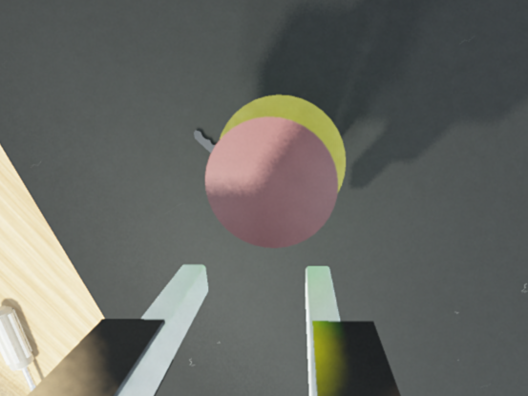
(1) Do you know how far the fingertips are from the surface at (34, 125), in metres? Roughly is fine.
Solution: 0.19 metres from the fingertips.
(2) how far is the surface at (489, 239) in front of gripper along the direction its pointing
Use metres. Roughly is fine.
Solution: 0.08 metres.
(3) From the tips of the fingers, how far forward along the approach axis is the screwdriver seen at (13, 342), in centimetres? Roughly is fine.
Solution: Approximately 6 centimetres.
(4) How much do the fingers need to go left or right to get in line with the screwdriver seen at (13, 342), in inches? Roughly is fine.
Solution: Approximately 9 inches to the left.
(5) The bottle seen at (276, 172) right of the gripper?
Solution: yes
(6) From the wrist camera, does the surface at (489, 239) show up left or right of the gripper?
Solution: For the surface at (489, 239), it's right.
